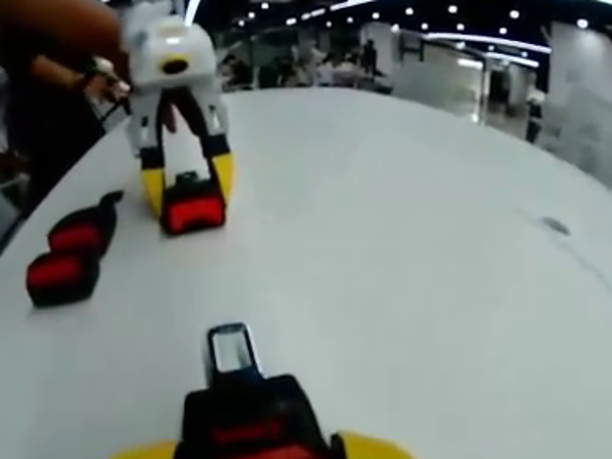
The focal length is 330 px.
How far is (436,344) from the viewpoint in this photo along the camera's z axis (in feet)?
0.543

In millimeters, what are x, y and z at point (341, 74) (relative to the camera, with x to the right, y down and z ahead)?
(672, -2588, 5135)

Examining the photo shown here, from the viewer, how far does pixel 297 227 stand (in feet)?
0.898

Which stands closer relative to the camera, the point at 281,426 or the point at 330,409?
the point at 281,426

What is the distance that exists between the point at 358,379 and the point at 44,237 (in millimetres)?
327

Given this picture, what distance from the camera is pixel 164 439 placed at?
4.28 inches

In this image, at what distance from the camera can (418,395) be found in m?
0.137

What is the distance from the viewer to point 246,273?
21.6 cm

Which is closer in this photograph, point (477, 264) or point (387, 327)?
point (387, 327)

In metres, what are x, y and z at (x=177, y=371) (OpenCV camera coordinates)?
(-0.062, 0.068, 0.142)

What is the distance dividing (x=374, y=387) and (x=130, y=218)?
0.271 m

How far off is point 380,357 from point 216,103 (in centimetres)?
25.8

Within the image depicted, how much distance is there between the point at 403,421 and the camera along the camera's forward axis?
0.406ft

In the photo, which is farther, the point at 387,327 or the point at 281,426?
the point at 387,327

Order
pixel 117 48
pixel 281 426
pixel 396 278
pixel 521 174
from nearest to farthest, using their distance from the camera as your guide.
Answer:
pixel 281 426 → pixel 396 278 → pixel 117 48 → pixel 521 174

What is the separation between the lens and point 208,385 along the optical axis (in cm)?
13.1

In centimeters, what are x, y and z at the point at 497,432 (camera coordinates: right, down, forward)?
(9.6, 8.6, 11.6)

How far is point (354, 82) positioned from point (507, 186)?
5272 millimetres

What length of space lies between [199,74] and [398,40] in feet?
20.106

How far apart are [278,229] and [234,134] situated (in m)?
0.396

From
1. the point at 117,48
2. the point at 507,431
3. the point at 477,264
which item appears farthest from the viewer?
the point at 117,48

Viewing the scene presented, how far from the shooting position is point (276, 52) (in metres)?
5.317

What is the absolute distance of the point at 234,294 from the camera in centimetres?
19.7
